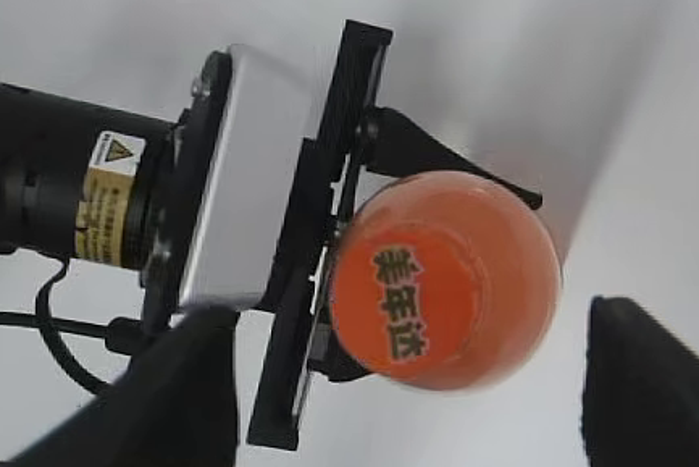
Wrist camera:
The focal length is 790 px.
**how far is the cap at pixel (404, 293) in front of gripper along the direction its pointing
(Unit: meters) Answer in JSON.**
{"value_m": 0.030}

